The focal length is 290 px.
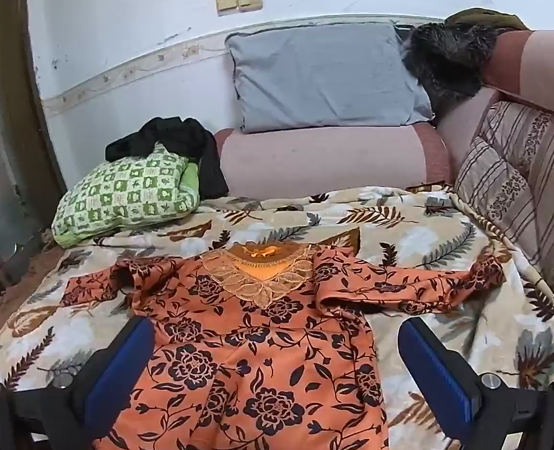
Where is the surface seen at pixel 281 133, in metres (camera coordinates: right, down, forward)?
(0.014, -0.291, 0.910)

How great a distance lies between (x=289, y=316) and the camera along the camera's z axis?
0.477 m

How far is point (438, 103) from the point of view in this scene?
0.876 m

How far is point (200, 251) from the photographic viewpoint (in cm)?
69.8

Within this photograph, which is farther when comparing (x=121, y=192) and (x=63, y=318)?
(x=121, y=192)

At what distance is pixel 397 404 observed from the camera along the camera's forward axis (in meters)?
0.308

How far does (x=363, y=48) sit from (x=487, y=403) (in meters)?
1.006

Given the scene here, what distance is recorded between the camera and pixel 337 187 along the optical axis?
0.841 metres

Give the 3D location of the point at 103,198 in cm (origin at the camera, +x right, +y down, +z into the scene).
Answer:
(-50.8, -8.1, 75.3)

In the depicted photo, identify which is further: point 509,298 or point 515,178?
point 515,178

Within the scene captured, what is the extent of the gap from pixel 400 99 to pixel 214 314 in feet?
2.781

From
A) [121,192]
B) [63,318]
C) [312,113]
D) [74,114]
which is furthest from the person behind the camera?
[74,114]

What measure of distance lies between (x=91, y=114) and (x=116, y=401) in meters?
1.434

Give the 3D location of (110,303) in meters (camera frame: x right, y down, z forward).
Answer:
(-0.363, 0.171, 0.553)

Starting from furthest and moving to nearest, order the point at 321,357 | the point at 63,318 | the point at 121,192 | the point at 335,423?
the point at 121,192, the point at 63,318, the point at 321,357, the point at 335,423

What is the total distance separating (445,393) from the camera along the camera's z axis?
0.230ft

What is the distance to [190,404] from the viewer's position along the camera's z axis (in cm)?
34.1

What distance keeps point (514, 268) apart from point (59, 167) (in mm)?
1749

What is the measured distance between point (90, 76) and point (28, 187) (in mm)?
583

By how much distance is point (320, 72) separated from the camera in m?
0.848

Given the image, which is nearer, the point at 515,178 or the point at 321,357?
the point at 321,357

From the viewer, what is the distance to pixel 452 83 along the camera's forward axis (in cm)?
76.9

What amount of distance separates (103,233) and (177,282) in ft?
1.304
